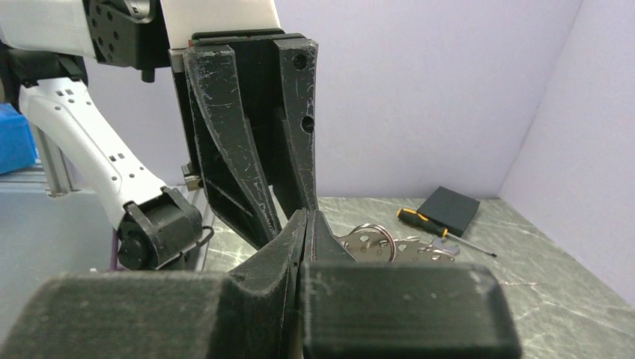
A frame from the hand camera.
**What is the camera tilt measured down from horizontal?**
28°.

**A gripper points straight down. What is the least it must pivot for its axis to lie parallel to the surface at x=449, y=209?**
89°.

